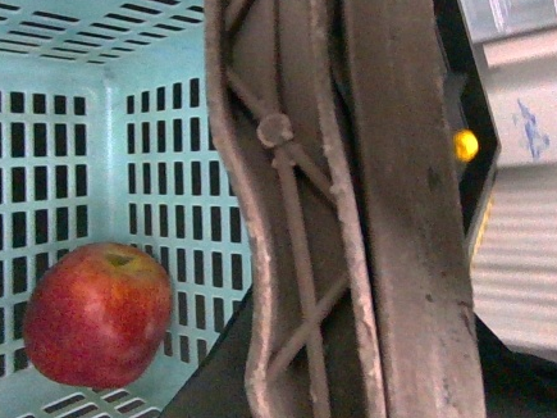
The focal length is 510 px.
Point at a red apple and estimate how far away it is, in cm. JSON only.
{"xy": [97, 314], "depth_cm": 28.0}
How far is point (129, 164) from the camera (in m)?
0.340
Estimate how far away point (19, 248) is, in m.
0.299
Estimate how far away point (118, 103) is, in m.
0.346
